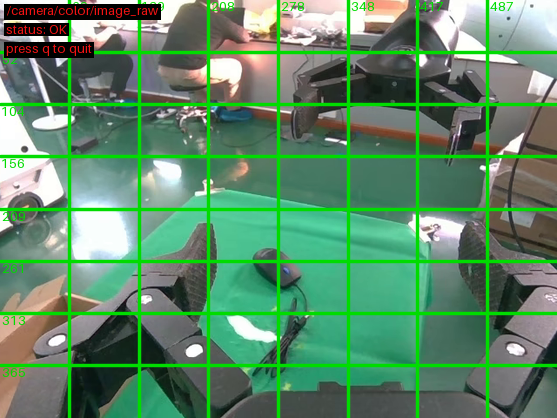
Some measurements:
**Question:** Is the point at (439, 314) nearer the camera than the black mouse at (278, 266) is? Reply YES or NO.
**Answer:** NO

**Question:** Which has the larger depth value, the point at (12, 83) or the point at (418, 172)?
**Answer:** the point at (12, 83)

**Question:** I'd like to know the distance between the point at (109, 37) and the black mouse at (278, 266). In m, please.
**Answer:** 3.50 m

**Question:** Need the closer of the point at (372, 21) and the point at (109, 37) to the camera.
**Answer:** the point at (372, 21)

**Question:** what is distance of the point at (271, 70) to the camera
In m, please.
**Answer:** 3.22 m

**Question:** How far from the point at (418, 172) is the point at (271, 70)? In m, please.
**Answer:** 1.52 m

